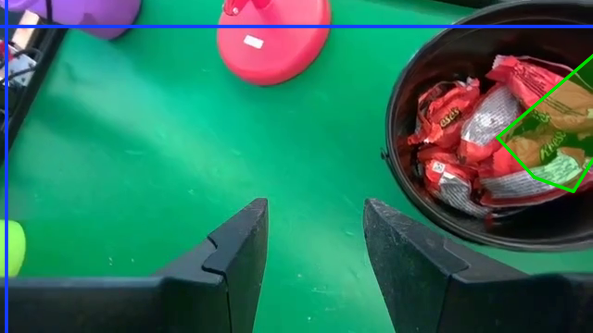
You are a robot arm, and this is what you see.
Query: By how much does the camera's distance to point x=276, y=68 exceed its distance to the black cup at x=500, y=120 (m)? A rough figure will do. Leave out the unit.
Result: 0.11
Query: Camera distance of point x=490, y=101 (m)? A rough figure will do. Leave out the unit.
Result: 0.23
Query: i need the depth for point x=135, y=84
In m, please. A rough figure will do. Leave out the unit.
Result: 0.47
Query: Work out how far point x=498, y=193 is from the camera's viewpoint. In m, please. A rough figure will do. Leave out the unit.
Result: 0.23
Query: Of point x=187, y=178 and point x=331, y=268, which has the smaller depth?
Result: point x=331, y=268
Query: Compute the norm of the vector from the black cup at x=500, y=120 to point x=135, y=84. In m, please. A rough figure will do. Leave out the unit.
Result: 0.48
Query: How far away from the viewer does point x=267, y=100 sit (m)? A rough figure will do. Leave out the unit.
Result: 0.37
